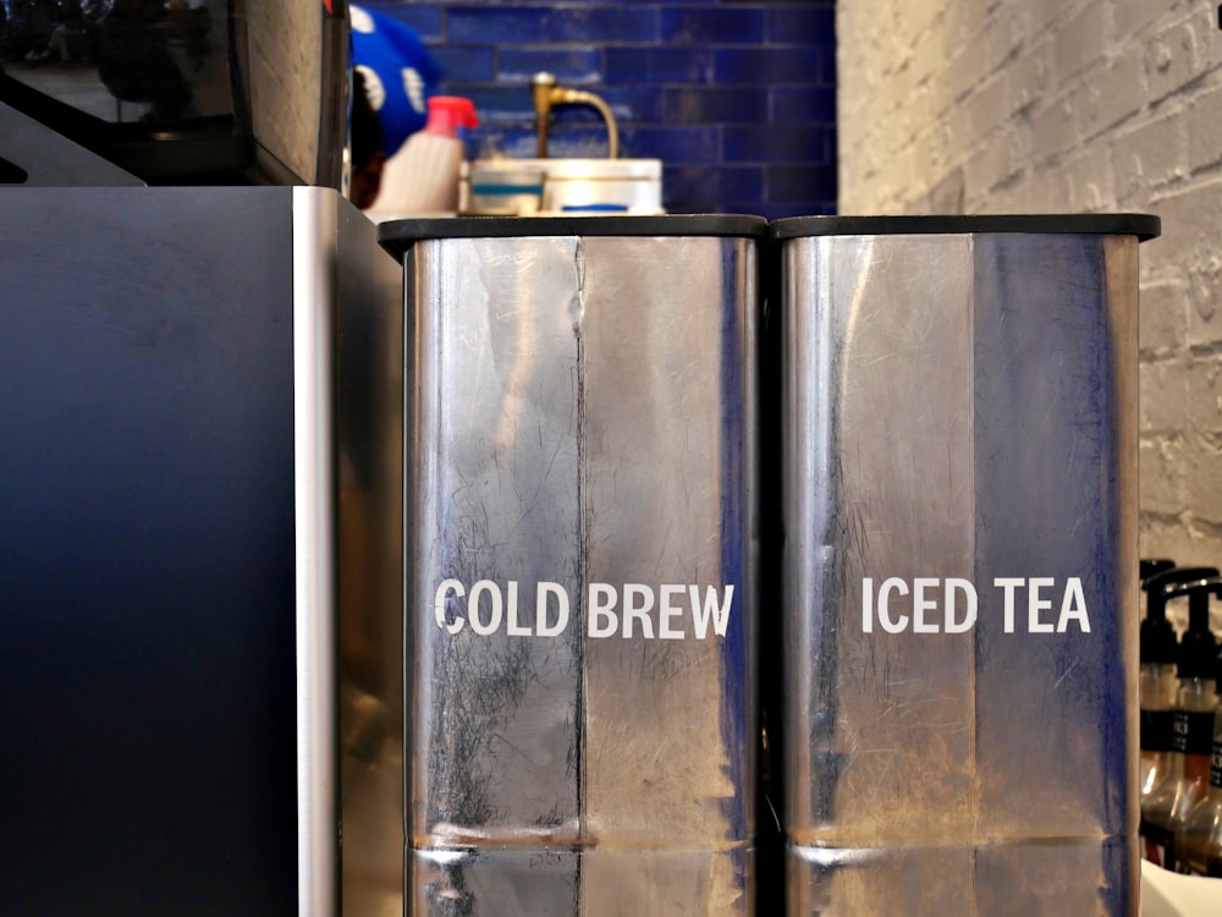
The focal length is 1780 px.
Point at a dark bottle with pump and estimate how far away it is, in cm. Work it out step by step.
Location: (1160, 673)
Opposite edges: (1143, 805), (1167, 560)
Size in the image = sqrt((1167 - 1143)**2 + (805 - 560)**2) = 246 px
True size ~ 22.0 cm
Distance from the camera = focal length * true size / size in the image = 1780 * 22.0 / 246 = 159.2 cm
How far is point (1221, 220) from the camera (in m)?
1.850
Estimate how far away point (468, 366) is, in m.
1.259
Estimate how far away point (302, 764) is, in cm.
131.2
